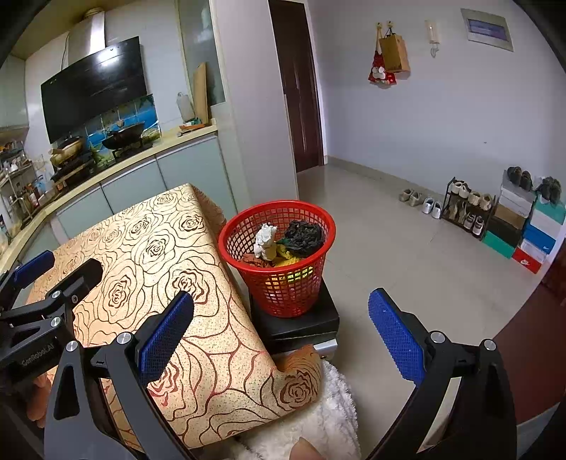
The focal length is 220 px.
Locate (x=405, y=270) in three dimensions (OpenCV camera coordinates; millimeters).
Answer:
(688, 214, 1058)

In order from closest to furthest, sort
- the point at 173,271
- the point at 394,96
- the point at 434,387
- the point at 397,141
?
the point at 434,387 → the point at 173,271 → the point at 394,96 → the point at 397,141

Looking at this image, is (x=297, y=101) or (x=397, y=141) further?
(x=297, y=101)

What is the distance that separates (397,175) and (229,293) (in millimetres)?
2019

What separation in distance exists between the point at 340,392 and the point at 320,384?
0.130ft

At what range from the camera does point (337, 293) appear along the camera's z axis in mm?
1033

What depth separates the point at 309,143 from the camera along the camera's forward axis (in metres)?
2.282

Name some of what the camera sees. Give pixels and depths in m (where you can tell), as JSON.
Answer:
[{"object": "black box", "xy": [300, 323], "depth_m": 0.423}, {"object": "red mesh basket", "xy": [283, 293]}]

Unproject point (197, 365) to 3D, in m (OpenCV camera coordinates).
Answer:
(-0.090, 0.143, 0.190)

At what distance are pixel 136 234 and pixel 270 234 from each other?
33.3 cm

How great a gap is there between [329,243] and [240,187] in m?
0.984

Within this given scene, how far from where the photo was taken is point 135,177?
97.5 cm

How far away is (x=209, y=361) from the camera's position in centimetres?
19.4

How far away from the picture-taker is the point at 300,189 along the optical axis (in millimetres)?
2011

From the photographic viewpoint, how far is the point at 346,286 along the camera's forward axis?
1.058 m

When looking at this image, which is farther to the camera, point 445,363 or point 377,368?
point 377,368

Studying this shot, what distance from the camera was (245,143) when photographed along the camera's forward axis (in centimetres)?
100.9

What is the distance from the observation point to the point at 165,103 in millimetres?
1284
